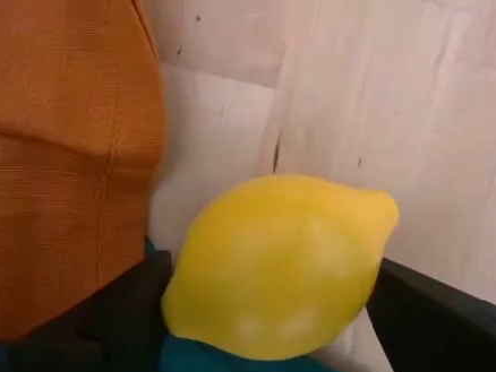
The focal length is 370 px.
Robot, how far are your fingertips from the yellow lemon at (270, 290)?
2.9 centimetres
